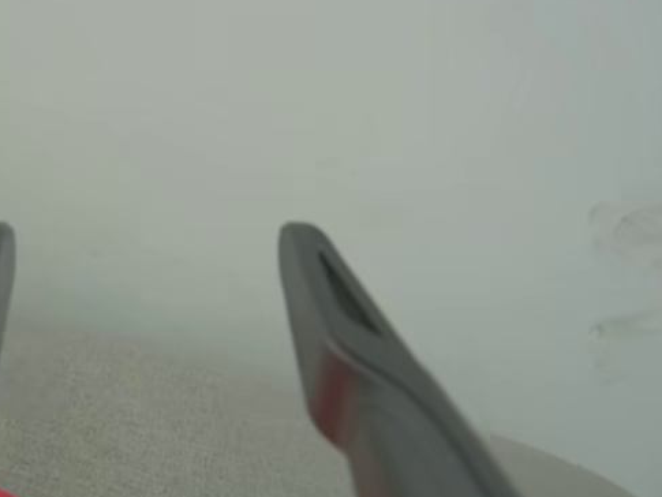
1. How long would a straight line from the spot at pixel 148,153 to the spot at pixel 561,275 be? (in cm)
around 36.1 centimetres
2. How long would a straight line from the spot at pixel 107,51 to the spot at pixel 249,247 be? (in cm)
around 21.3 centimetres
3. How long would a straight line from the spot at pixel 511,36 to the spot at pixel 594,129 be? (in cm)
around 9.9 centimetres
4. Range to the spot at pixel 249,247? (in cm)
around 60.1 centimetres
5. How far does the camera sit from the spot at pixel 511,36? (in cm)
around 54.2 centimetres
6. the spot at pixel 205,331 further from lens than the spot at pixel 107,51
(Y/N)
Y
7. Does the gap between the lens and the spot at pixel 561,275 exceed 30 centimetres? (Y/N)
Y
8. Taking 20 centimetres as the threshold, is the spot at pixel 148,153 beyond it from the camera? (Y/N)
Y
